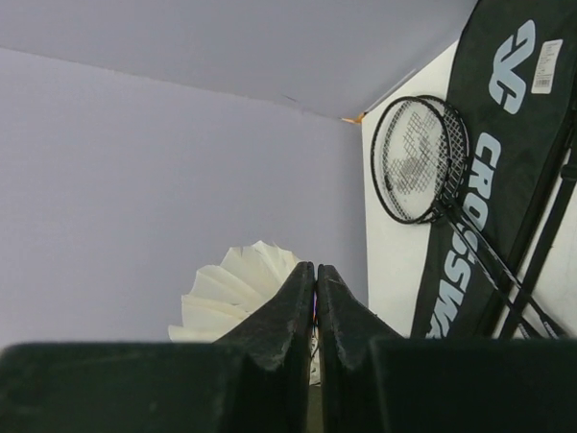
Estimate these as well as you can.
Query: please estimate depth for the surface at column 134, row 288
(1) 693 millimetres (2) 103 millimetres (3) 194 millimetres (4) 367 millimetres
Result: 1
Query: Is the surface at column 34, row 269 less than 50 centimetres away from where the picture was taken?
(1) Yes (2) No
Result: 2
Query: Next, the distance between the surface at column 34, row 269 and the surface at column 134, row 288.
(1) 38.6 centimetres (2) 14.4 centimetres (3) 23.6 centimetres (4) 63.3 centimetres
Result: 2
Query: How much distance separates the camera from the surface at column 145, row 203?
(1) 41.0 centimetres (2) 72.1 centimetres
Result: 2
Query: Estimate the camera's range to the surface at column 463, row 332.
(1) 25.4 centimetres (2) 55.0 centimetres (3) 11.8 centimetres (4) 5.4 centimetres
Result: 2
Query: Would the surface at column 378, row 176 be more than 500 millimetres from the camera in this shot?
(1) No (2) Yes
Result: 2
